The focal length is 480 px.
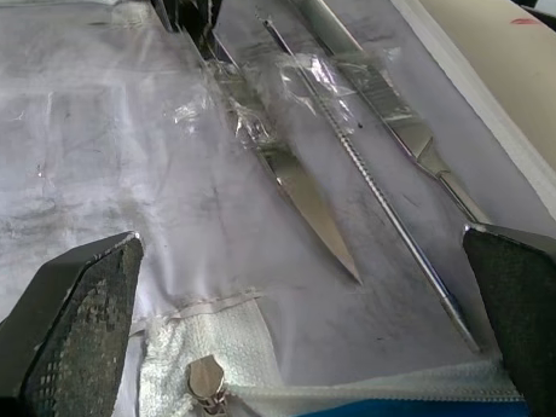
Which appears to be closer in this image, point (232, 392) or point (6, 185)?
point (232, 392)

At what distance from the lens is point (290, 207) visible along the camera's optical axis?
0.108 meters

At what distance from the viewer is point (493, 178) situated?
11.2cm

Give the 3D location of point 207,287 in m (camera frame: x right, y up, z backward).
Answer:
(-0.014, -0.016, -0.096)

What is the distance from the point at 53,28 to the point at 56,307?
0.127 meters

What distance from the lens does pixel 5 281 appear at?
0.097 meters

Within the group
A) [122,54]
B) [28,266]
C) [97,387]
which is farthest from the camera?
[122,54]

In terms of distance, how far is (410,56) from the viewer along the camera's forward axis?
0.141 m

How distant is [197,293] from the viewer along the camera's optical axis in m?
0.096

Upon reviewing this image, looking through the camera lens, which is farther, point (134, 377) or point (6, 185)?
point (6, 185)

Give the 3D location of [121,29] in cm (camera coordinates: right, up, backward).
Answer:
(-5.2, 6.0, -15.5)

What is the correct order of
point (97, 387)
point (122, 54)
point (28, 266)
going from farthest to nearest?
point (122, 54) → point (28, 266) → point (97, 387)

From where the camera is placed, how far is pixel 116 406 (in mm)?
85

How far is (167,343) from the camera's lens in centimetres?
9.0

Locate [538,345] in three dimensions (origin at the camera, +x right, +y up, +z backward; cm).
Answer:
(4.0, -2.1, -7.5)

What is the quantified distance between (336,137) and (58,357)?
0.082 metres

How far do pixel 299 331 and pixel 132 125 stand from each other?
71mm

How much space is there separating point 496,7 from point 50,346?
0.568 ft

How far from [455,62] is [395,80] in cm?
2.2

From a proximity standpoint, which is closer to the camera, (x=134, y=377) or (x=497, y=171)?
(x=134, y=377)

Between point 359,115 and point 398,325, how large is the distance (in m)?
0.057

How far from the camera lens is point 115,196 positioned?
11.1cm

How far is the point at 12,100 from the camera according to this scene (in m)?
0.133
